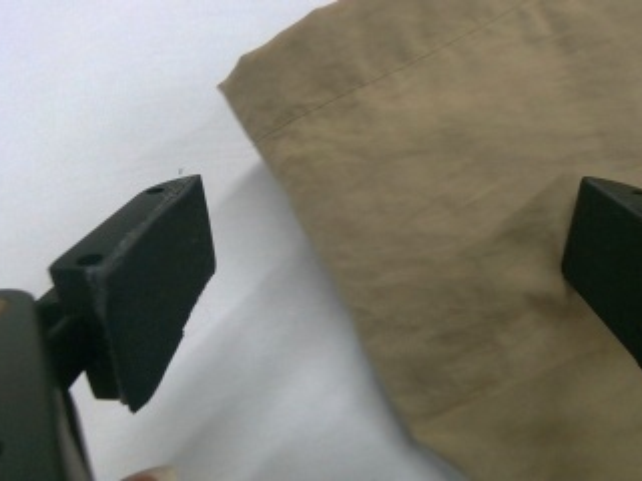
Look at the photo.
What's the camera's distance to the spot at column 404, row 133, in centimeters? Depth: 10.2 cm.
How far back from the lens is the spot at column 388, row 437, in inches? Looks like 4.8 in.
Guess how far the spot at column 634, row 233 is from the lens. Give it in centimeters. Maybe 7.1 cm.
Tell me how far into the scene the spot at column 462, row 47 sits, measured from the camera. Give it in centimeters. Depth: 9.9 cm.
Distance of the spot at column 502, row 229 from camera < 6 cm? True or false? False.
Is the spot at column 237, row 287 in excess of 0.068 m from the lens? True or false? True.
